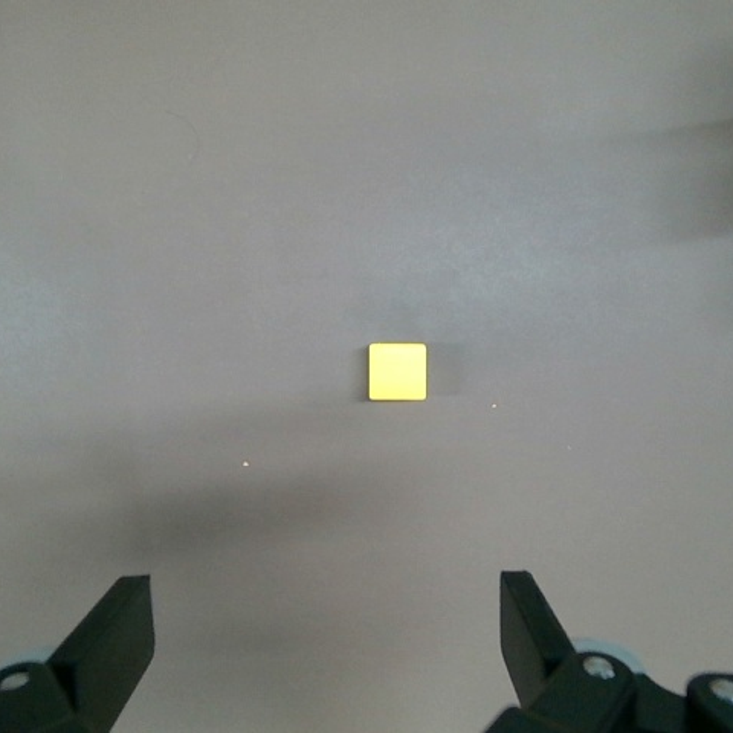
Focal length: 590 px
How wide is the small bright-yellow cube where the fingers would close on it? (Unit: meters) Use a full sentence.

The true width of the small bright-yellow cube is 0.050 metres.

